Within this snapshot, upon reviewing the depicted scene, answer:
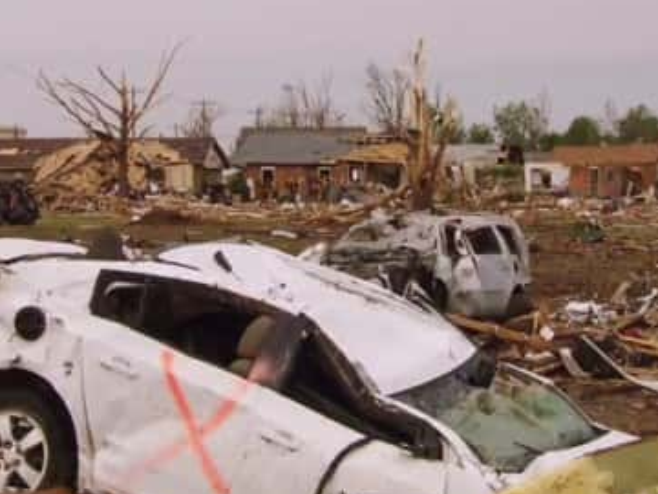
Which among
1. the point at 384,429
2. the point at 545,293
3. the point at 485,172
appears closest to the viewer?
the point at 384,429

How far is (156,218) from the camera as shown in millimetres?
44253

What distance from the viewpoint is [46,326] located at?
7.82 meters

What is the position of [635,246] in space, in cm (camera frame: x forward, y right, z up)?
(3502, 711, 2)

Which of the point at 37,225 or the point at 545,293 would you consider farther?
the point at 37,225

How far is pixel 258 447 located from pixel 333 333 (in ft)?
2.77

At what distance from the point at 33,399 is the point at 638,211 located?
45.1 meters

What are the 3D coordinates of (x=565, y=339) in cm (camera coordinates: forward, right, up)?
(1774, 279, -109)

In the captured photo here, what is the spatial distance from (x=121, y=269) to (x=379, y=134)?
54.8 metres

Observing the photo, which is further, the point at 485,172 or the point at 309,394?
the point at 485,172

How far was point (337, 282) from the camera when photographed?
28.3ft

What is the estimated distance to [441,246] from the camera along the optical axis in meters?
20.4

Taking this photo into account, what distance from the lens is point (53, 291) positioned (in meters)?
8.01

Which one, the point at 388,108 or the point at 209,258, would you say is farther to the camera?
the point at 388,108

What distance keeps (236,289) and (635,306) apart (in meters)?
14.6

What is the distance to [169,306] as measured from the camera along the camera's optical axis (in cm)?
794

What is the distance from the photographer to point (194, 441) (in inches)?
281

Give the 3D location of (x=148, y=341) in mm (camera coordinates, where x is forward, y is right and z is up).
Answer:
(7559, -894, -468)

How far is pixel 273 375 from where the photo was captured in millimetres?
7230

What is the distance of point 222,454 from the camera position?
23.2 feet

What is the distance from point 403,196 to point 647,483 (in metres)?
34.7

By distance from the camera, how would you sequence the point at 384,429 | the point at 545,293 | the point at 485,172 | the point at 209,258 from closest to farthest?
1. the point at 384,429
2. the point at 209,258
3. the point at 545,293
4. the point at 485,172

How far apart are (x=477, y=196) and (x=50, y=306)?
134 feet
